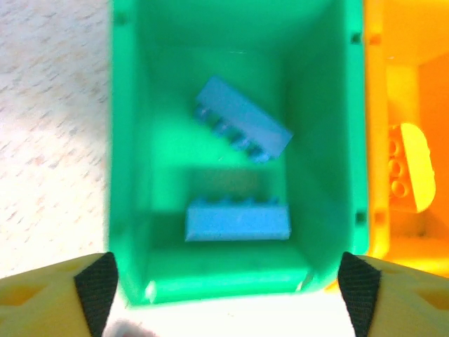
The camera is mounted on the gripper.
Is the green bin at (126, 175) on the left or right of the gripper as seen in the photo? Answer: left
